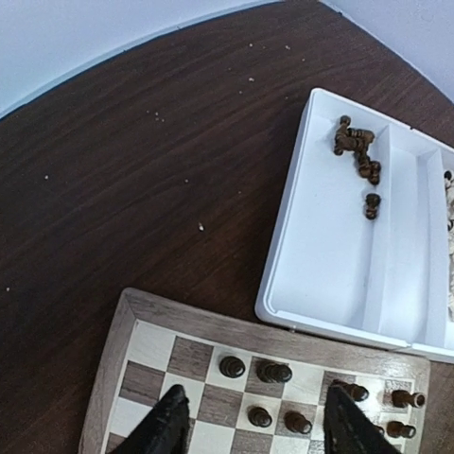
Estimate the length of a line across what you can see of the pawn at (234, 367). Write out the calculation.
Real size ≈ 1.9 cm
Edges: (219, 367), (244, 367)
Apparent size = 244 - 219 = 25 px
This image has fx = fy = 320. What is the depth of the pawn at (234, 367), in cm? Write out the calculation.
Depth = focal length * real size / apparent size = 320 * 1.9 / 25 = 24.3 cm
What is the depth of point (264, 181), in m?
0.33
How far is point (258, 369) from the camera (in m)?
0.23
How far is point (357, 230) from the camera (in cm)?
32.3
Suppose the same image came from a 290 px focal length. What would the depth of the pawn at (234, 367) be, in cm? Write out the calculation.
Depth = focal length * real size / apparent size = 290 * 1.9 / 25 = 22.0 cm
